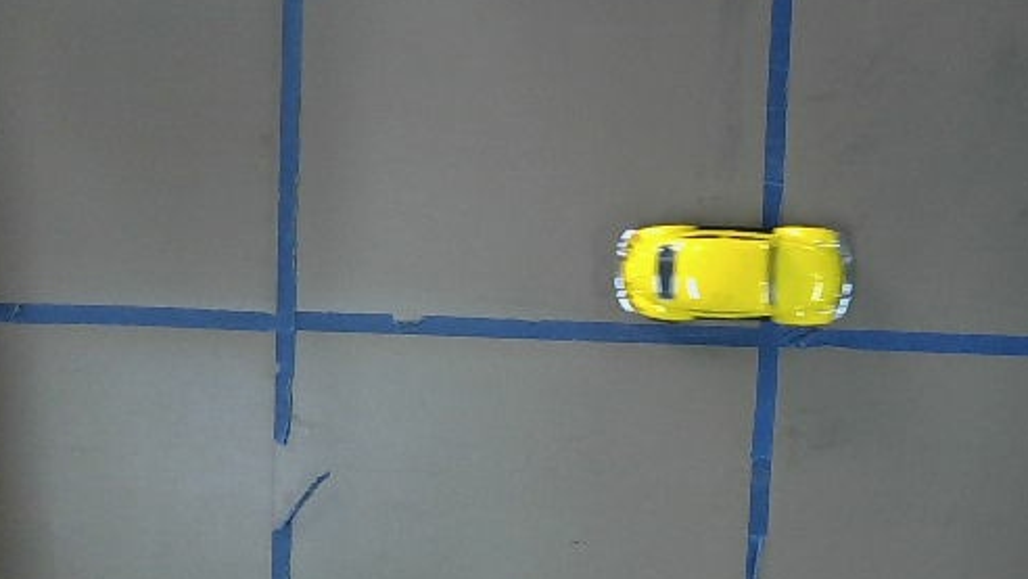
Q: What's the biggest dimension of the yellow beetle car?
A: 11.4 centimeters
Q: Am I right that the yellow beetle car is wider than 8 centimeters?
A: no
